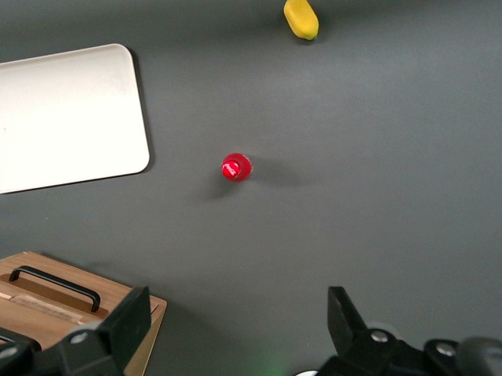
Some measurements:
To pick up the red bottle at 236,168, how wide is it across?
51 mm
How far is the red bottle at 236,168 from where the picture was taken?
509 mm
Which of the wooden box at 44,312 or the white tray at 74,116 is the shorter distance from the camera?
the wooden box
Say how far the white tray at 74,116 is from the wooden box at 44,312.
395 mm
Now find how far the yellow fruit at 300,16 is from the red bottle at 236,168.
309 mm
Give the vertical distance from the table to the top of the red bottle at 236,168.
139 mm
